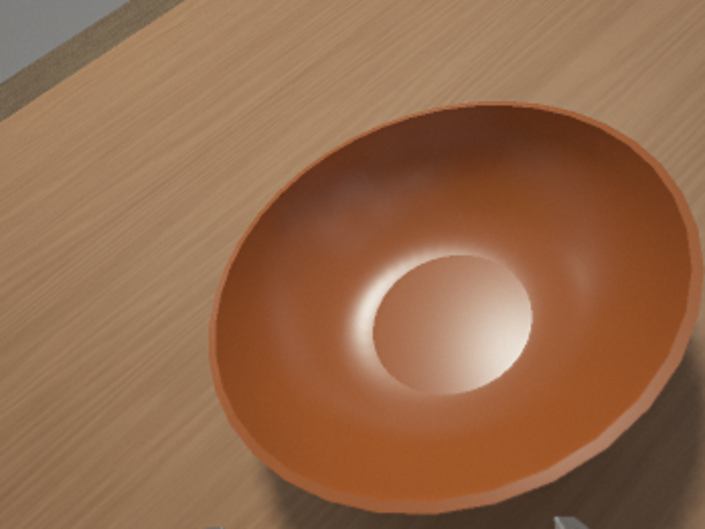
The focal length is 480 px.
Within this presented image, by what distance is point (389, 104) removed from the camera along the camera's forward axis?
34.5cm

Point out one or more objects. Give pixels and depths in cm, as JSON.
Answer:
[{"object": "bowl", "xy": [456, 307], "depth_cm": 21.3}]

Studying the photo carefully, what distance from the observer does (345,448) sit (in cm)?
17.2

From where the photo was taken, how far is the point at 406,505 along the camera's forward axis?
4.88 inches

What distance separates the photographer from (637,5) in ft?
1.011

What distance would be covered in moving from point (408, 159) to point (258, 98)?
0.236 m

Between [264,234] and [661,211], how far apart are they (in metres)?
0.164

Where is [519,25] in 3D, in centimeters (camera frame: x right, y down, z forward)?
(12.4, -17.6, 34.6)

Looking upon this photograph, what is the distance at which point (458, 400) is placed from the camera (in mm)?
186

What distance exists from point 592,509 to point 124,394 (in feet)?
0.763

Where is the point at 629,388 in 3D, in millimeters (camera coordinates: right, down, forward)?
(82, 37, 136)

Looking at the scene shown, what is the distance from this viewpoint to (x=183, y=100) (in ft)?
1.598

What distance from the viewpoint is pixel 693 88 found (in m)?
0.245

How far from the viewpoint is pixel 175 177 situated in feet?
1.296
